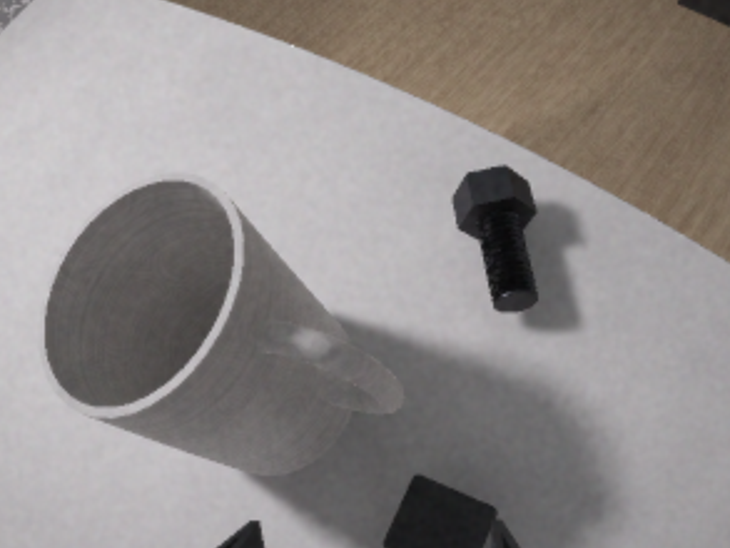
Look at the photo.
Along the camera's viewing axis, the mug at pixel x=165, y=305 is 24.9cm out.
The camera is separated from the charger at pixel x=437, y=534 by 20.4cm.
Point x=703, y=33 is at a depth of 126.8cm.
